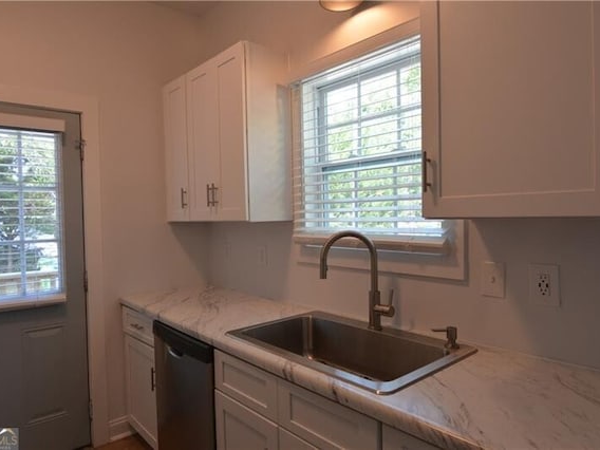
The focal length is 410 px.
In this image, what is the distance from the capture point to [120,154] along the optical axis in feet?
8.26

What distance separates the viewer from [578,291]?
1255 mm

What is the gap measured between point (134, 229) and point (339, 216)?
1390mm

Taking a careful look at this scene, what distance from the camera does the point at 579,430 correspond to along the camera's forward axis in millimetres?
903

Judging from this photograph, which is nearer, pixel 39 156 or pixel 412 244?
pixel 412 244

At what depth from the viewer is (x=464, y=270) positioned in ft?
4.93

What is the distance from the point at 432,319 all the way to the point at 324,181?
0.83 meters

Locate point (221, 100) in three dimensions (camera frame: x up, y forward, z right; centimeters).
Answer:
(65, 212, -41)

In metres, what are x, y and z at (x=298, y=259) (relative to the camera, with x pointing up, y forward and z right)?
(-0.18, 2.17, -0.01)

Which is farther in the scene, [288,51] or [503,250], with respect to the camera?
[288,51]

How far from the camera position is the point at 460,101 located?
3.82ft

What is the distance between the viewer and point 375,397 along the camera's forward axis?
1062mm

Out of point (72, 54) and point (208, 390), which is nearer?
point (208, 390)

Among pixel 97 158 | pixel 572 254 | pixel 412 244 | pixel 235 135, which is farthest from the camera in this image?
pixel 97 158

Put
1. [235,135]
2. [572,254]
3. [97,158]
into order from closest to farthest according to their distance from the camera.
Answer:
[572,254] < [235,135] < [97,158]

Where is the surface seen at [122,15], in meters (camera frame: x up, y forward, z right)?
(1.31, 2.51, -1.11)

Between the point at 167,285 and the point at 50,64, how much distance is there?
1.48 m

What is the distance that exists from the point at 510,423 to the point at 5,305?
229 centimetres

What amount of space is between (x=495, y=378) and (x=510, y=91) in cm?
80

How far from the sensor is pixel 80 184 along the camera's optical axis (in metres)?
2.35

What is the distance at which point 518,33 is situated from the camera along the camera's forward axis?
1048mm

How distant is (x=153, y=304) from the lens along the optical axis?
2.23 metres

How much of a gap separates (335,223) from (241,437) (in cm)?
101
